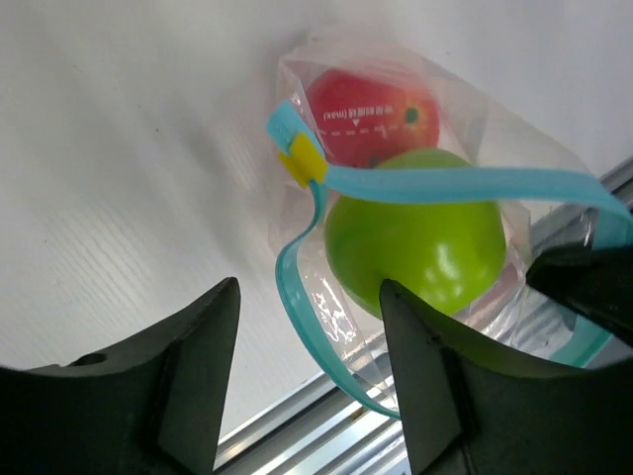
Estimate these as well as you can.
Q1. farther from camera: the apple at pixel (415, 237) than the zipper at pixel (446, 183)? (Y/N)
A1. Y.

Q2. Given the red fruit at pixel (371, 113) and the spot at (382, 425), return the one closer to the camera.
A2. The red fruit at pixel (371, 113).

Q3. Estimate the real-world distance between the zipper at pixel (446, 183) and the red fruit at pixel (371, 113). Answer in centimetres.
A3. Roughly 10.5cm.

